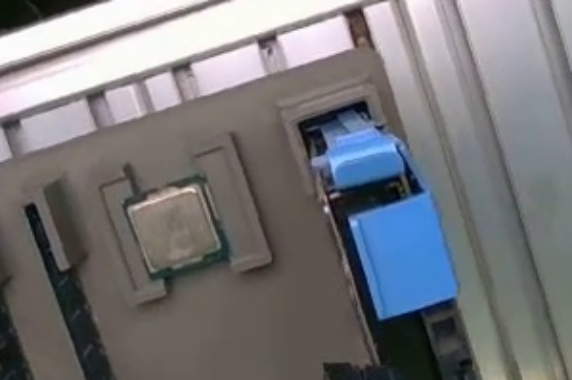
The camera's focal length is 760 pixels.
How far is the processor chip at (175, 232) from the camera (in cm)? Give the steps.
Real size ≈ 3.4 cm
Opposite edges: (162, 190), (187, 266)
Size in pixels = √((187 − 162)² + (266 − 190)²) = 80 px
Distance from the camera = focal length × real size ÷ size in pixels = 760 × 3.4 ÷ 80 = 32.3 cm
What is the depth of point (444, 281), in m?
0.179
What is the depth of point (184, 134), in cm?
32.6
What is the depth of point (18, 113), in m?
0.333
